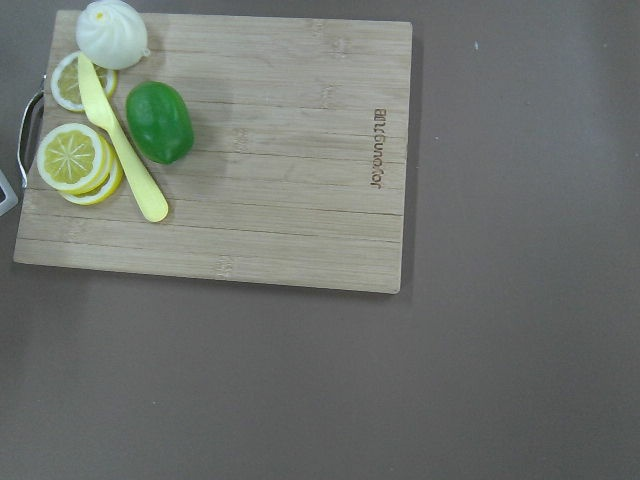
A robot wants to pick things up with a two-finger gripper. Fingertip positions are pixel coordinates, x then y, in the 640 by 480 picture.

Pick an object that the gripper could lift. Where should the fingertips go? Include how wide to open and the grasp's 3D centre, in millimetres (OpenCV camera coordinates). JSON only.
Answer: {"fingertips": [[124, 137], [207, 122]], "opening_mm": 73, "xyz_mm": [-133, -97, 399]}

